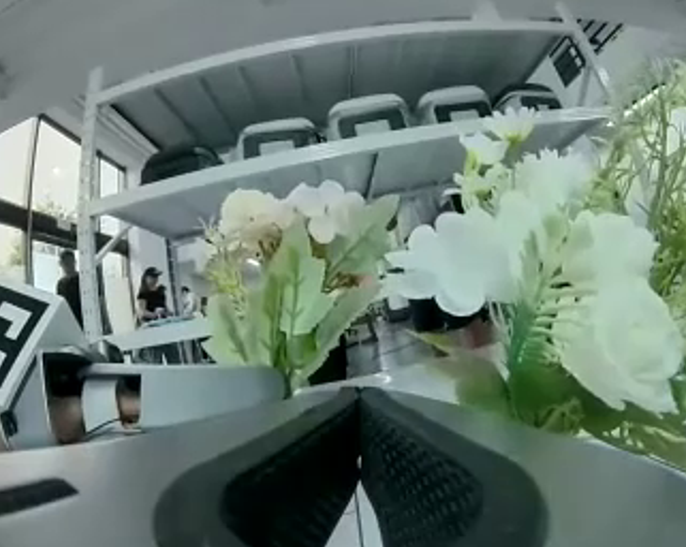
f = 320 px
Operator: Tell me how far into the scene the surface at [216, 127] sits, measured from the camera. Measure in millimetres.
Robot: The distance from the camera to the surface at [216, 127] is 1357 millimetres.
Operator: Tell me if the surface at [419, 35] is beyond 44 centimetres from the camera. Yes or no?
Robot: Yes.
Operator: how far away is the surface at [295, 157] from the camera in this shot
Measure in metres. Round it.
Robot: The surface at [295, 157] lies at roughly 0.89 metres from the camera.
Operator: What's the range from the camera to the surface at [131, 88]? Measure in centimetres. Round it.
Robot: Relative to the camera, the surface at [131, 88] sits at a depth of 92 centimetres.
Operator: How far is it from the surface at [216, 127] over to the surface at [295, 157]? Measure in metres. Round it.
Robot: Measured in 3D, the distance from the surface at [216, 127] to the surface at [295, 157] is 0.73 metres.
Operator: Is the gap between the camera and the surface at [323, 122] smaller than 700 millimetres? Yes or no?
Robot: No.
